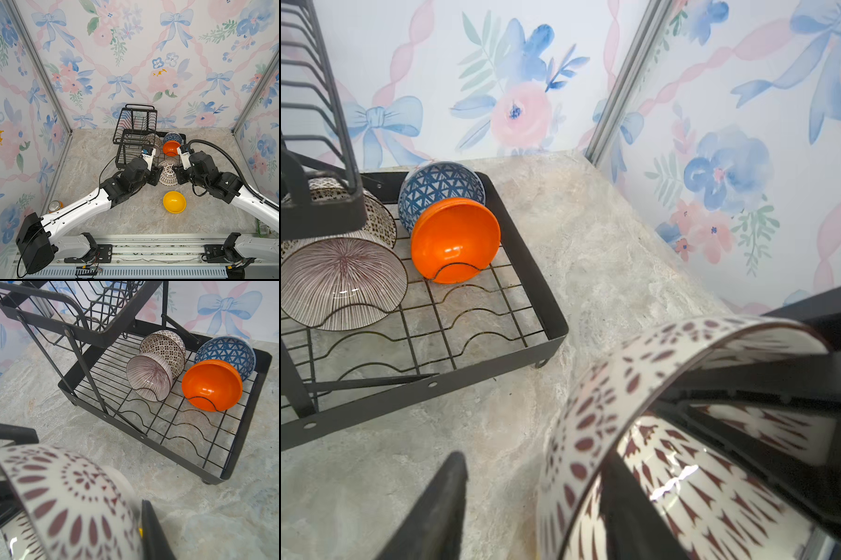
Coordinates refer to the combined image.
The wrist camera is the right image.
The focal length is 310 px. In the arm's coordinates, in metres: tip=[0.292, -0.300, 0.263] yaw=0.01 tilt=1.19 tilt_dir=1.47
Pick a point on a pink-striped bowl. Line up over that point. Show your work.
Pink-striped bowl: pixel (341, 286)
Where the gripper would land: (531, 467)
Error right in the picture ≈ -0.158 m
Error up in the picture ≈ 0.207 m
Picture right, in the arm's axes = (cos(yaw), sin(yaw)) = (cos(0.01), sin(0.01)) = (1.000, 0.010)
Picture up, in the arm's axes = (-sin(yaw), cos(yaw)) = (-0.010, 1.000)
Move = error right × picture right + error up × picture up = -0.158 × (1.000, 0.010) + 0.207 × (-0.010, 1.000) = (-0.160, 0.205) m
Target = tip + move = (0.292, -0.300) + (-0.160, 0.205) = (0.132, -0.095) m
Distance to move = √((-0.160)² + 0.205²) = 0.260 m
Lined up to begin with (within 0.02 m)? 0.260 ≥ 0.02, so no
